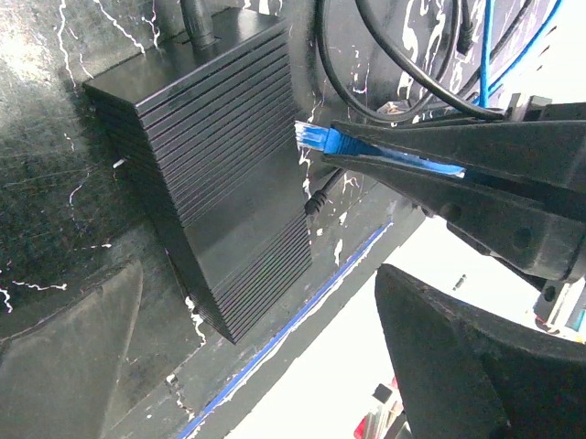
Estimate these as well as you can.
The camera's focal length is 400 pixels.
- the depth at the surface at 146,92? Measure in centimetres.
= 11.0
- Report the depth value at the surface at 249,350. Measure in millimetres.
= 281
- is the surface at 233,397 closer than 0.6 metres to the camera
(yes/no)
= Yes
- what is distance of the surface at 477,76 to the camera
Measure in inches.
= 16.3
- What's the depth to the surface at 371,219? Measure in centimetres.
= 36.0
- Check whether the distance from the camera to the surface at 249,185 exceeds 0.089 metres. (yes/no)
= Yes
